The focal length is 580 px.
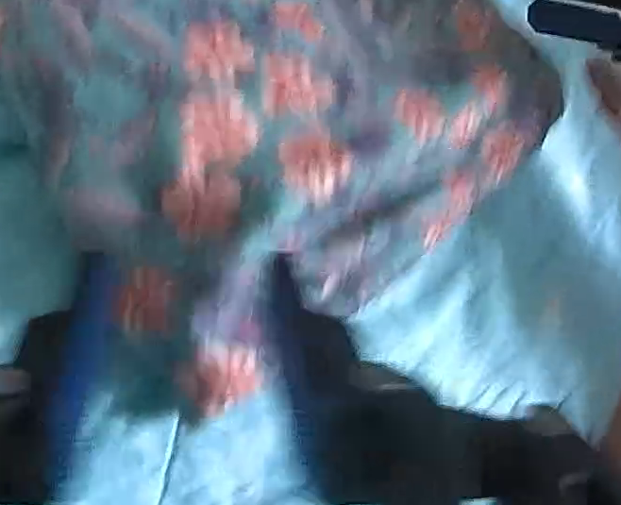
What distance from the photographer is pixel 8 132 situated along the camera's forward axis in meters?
0.153

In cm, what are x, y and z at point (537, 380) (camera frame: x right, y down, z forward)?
(10.2, 6.0, 24.1)

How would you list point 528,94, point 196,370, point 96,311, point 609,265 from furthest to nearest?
1. point 609,265
2. point 528,94
3. point 196,370
4. point 96,311

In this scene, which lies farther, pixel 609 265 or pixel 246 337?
pixel 609 265

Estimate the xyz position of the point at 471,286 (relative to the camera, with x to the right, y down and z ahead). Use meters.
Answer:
(0.066, 0.016, 0.232)

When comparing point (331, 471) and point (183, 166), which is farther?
point (183, 166)

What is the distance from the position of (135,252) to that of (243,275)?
2.7cm

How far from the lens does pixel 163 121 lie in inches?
5.63

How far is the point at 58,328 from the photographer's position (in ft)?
0.301

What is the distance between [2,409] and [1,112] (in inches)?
4.56

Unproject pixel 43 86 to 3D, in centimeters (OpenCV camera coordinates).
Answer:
(-6.9, -4.2, 13.5)

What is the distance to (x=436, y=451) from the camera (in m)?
0.076

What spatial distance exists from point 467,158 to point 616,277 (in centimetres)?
17.1

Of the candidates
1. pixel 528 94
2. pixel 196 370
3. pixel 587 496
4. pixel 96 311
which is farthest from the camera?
pixel 528 94

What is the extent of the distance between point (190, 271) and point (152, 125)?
3.9cm

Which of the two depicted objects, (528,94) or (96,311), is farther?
(528,94)

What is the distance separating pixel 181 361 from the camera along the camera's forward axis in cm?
14.0

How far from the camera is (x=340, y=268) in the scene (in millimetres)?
177

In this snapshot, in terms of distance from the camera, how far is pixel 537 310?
25.4 cm

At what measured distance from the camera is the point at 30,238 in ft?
0.491

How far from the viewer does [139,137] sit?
14.1 centimetres

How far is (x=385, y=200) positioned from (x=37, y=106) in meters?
0.111

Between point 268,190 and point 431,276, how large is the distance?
95mm
